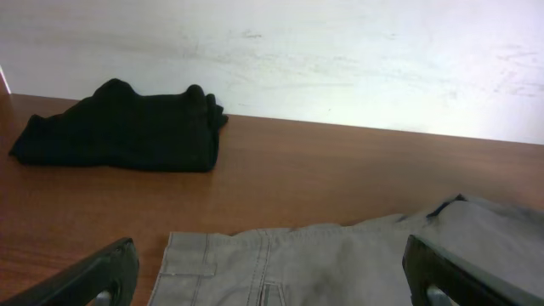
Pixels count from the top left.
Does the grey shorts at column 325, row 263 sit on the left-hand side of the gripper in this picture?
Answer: Nope.
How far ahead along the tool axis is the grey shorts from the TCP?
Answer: That'd be 14.7 centimetres.
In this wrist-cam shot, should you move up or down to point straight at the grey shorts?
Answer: Nudge it down.
